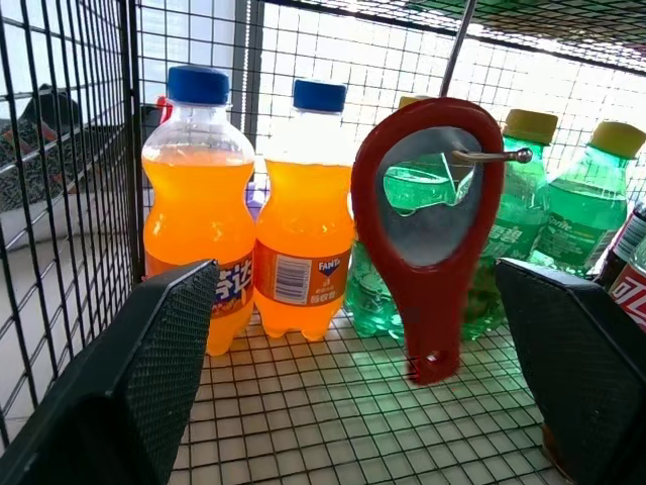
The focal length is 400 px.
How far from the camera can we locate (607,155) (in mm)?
273

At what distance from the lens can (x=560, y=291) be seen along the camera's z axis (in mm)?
75

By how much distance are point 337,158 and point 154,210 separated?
0.108m

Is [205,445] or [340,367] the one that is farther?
[340,367]

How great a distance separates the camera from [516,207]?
265mm

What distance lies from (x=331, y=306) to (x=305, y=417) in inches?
2.92

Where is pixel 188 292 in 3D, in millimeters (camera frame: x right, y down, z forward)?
(-28, 10, 81)

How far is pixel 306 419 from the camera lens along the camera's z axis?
21.6 centimetres

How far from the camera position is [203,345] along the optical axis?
89mm

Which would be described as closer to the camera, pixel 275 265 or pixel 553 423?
pixel 553 423

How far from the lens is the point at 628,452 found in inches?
2.35

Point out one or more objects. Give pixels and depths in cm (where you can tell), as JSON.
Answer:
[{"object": "bottle stand orange sodas", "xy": [303, 217], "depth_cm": 23.9}, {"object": "opener", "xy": [429, 223]}, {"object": "metal hook", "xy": [494, 156], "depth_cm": 13.3}]

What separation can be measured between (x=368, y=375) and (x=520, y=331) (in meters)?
0.179

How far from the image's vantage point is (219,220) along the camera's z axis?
0.220 meters

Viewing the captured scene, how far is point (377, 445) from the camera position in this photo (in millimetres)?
206

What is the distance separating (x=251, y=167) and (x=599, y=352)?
196 millimetres

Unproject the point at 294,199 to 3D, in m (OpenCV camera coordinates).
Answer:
(-0.017, -0.026, 0.236)

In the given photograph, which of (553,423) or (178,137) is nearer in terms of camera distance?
(553,423)
